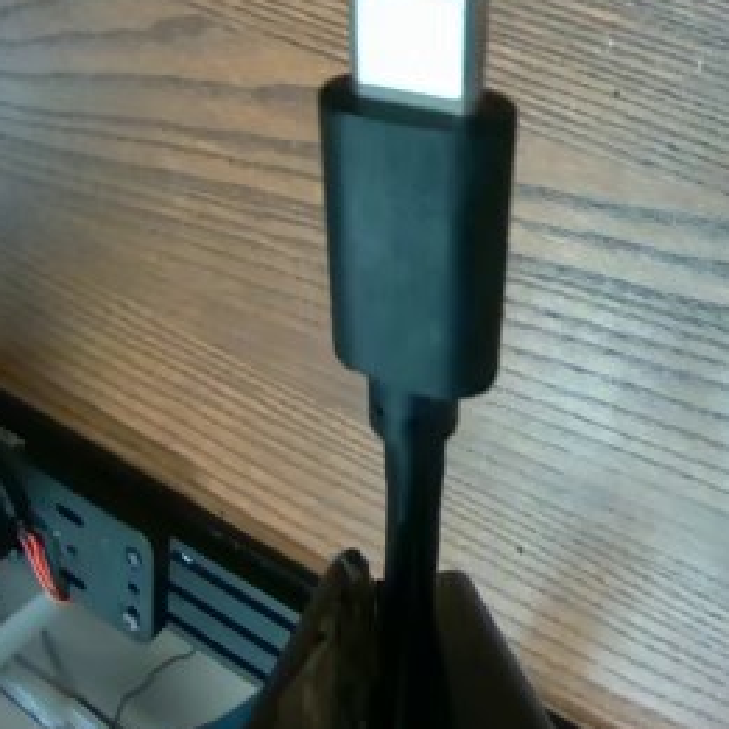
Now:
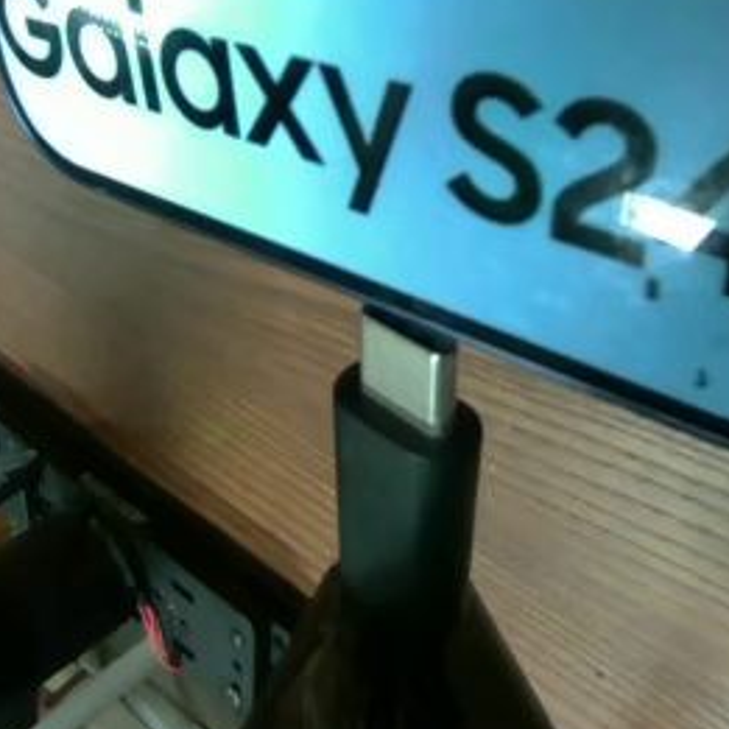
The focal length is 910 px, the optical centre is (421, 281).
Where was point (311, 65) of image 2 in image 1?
moved
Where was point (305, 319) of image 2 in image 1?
[199, 203]
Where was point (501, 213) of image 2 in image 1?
moved
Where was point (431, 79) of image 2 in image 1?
out of view
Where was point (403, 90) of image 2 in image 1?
moved
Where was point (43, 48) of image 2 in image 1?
moved
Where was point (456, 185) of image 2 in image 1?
moved
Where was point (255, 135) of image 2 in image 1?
moved
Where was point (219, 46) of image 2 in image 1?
moved
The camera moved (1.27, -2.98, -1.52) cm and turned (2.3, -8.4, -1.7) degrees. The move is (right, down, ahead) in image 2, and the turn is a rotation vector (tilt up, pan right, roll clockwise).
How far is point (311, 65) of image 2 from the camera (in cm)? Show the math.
Same point in image 1: it moved, so can't triangulate
Estimated depth: about 5.5 cm
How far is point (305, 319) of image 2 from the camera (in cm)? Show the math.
Same point in image 1: (199, 203)
Lens distortion: small
With the camera's turn undone = (199, 203) rotated by (-2.3, 8.4, 1.7) degrees = (339, 237)
Shift in y = 237 - 319 = -82 px
Pixels from centre = 237 - 281 = -44 px
Depth = (focal length * move down - pixels from centre * move ahead) / shift = (910 * (-2.98) - (-44) * (-1.52)) / (-82) = (-2711.8 - 66.88) / (-82) = -2778.68 / (-82) = 33.9 cm
